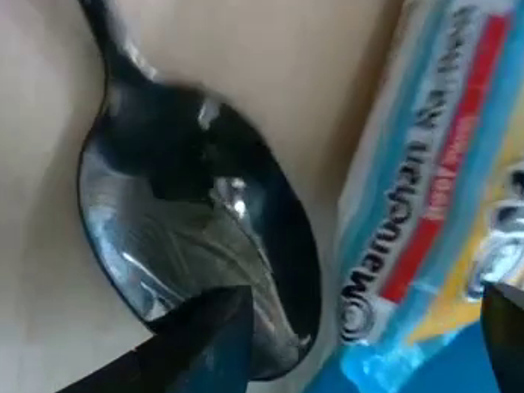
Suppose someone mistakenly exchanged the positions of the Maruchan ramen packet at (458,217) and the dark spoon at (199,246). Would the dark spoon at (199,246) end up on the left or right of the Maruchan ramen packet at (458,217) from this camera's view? right
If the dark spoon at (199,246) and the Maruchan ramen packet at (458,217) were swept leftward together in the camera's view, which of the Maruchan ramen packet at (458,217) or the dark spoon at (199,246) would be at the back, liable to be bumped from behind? the Maruchan ramen packet
